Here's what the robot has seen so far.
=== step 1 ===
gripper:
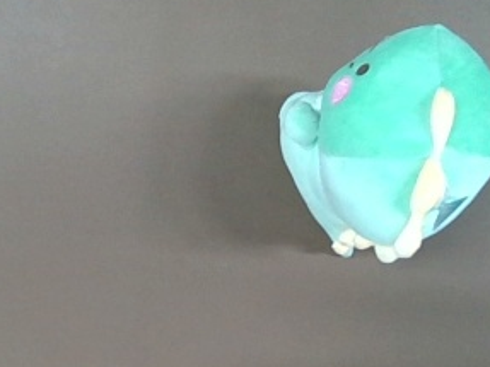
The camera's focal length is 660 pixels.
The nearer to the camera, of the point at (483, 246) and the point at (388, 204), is the point at (388, 204).
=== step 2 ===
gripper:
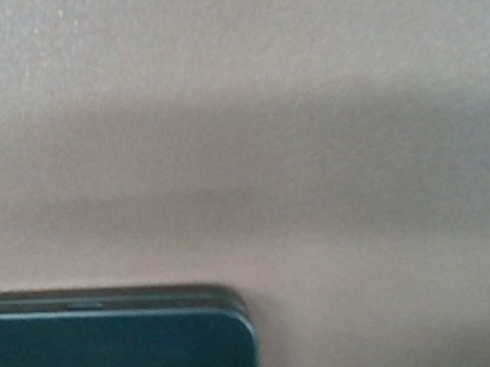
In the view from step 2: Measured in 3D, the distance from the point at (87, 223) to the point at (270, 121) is 46mm.
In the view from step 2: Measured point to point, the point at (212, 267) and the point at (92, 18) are 60mm apart.
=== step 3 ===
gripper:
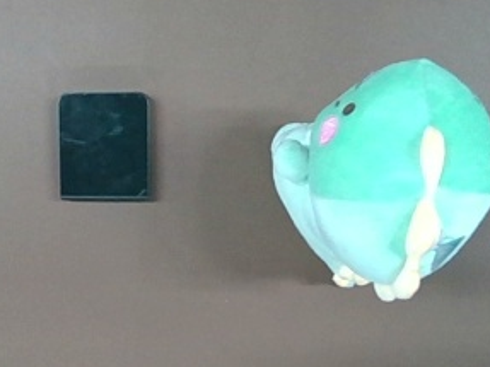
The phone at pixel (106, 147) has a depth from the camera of 516mm.
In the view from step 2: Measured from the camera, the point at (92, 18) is 141mm away.
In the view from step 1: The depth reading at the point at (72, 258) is 543mm.
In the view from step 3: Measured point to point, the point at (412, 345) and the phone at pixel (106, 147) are 294mm apart.
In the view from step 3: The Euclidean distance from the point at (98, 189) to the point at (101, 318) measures 109mm.
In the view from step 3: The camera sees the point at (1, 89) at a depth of 520mm.
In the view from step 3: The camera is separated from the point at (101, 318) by 533mm.
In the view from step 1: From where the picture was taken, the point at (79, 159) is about 539mm away.
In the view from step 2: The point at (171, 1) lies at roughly 142mm from the camera.
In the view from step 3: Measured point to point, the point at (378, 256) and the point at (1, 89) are 325mm apart.
